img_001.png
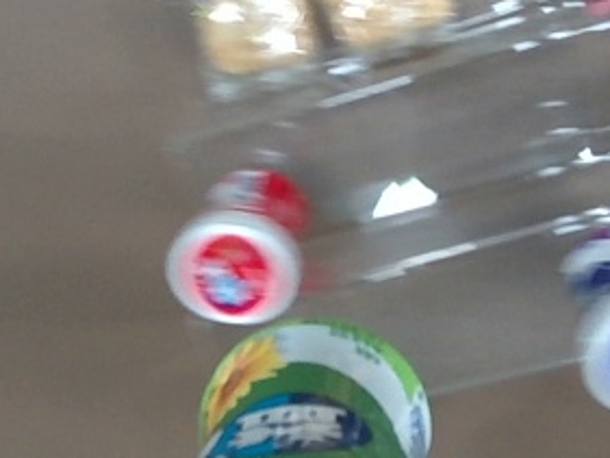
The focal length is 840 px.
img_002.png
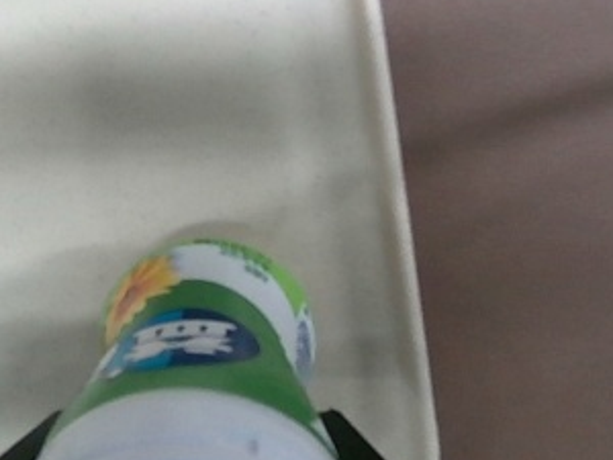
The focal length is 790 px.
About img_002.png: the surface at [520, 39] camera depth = 190 millimeters.
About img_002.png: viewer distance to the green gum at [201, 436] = 112 millimeters.
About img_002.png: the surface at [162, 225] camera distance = 203 millimeters.
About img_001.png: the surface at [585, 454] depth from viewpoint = 619 millimeters.
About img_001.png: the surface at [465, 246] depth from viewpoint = 561 millimeters.
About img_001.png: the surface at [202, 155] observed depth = 566 millimeters.
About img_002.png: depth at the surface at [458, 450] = 233 millimeters.
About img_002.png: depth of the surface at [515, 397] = 227 millimeters.
